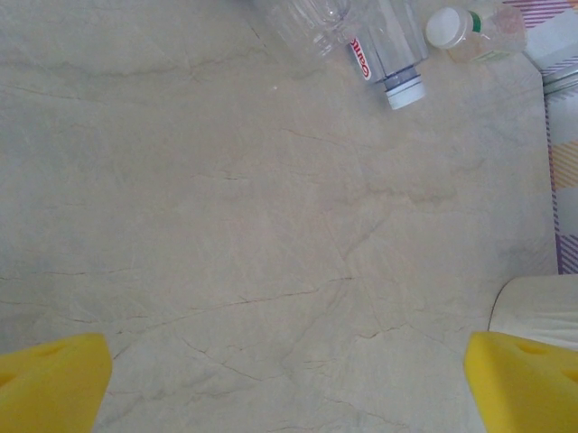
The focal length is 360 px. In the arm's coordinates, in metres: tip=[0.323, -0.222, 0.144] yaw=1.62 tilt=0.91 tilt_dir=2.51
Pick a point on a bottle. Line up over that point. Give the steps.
Bottle: at (388, 49)
Spot straight below the gripper: (141, 323)
Error right in the image ~ 0.168 m
Error up in the image ~ 0.210 m
Image right, in the arm's axes = (cos(yaw), sin(yaw)) = (cos(1.62), sin(1.62)) = (-0.049, 0.999)
Image up, in the arm's axes = (-sin(yaw), cos(yaw)) = (-0.999, -0.049)
Move = error right * image right + error up * image up = 0.168 * (-0.049, 0.999) + 0.210 * (-0.999, -0.049) = (-0.218, 0.158) m
Target = tip + move = (0.323, -0.222) + (-0.218, 0.158) = (0.105, -0.064) m
Length of the move = sqrt((-0.218)**2 + 0.158**2) = 0.269 m
Lined up already (within 0.02 m)? 0.269 >= 0.02, so no
